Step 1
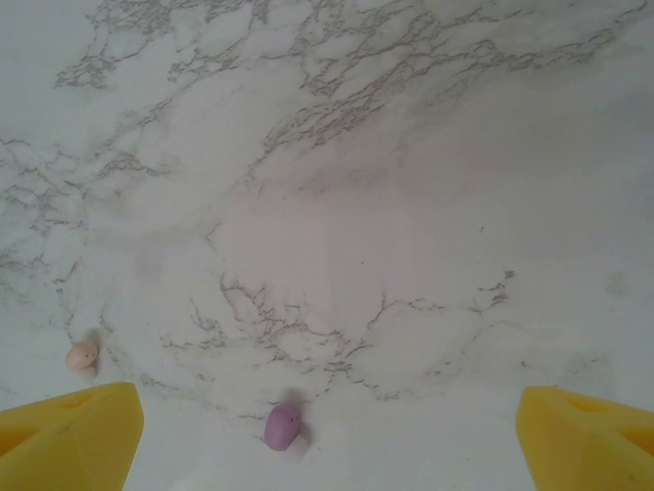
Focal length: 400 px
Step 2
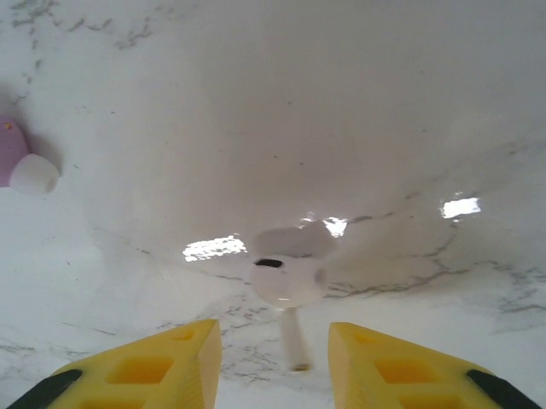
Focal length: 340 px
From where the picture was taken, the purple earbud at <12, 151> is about 0.094 m away.
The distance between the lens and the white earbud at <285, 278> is 0.100 m.
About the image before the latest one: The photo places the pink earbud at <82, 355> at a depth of 0.255 m.
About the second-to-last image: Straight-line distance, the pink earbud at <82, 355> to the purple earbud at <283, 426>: 0.151 m.
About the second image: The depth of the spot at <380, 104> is 0.074 m.
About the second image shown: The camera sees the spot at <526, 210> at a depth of 0.079 m.
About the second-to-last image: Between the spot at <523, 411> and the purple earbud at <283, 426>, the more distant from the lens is the purple earbud at <283, 426>.
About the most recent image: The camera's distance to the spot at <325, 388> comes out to 0.128 m.
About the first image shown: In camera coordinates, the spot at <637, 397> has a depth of 0.143 m.
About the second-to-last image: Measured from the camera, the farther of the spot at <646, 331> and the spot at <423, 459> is the spot at <423, 459>.
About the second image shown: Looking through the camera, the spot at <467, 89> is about 0.069 m away.
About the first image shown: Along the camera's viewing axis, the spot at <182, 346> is 0.233 m out.
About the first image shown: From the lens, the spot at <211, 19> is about 0.237 m away.
